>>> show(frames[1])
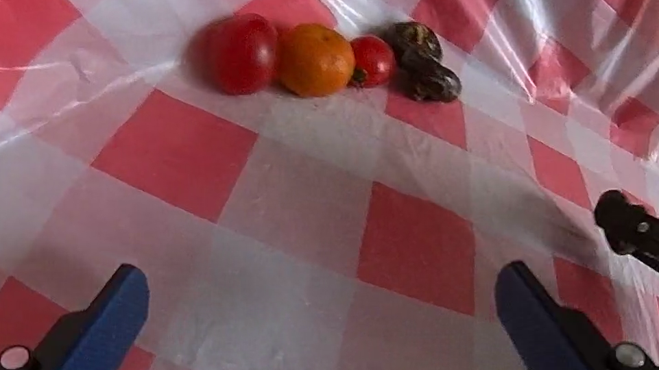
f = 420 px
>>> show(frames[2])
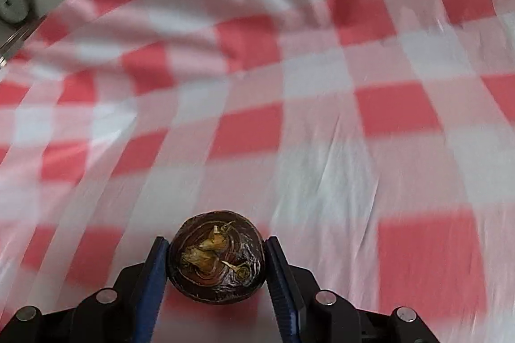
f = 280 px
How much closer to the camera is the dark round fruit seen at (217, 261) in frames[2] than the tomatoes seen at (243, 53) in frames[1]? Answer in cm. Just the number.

9

